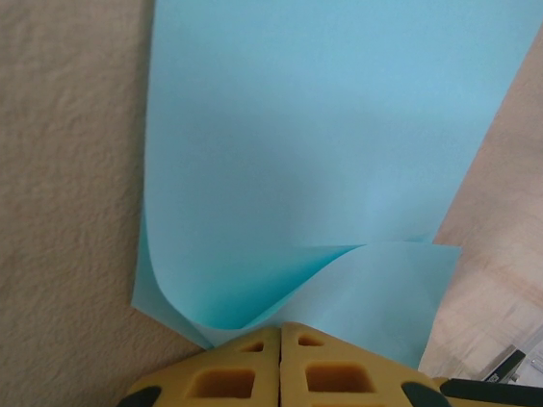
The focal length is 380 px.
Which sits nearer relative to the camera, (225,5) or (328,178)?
(225,5)

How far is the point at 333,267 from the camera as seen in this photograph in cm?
9.3

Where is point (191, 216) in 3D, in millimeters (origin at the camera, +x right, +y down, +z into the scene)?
(-13, 2, 61)

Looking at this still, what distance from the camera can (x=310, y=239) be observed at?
0.274 feet

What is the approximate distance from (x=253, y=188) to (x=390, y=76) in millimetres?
36

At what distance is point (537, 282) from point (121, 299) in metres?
0.344

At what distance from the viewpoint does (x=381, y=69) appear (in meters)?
0.072

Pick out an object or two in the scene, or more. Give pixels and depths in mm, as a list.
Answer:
- paper (336, 119): 71 mm

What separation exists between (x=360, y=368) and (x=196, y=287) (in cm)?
3.4

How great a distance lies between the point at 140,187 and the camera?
5.3 cm

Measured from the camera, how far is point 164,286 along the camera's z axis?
0.064 meters

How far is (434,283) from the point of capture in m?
0.126

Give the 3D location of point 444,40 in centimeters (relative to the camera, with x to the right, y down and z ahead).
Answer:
(3.7, -3.5, 8.0)

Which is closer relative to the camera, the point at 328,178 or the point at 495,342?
the point at 328,178

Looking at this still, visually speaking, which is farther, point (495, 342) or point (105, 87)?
point (495, 342)

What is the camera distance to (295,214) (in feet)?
0.251

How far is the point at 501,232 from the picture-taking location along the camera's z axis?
0.561 ft

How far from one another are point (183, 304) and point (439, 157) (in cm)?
7.7
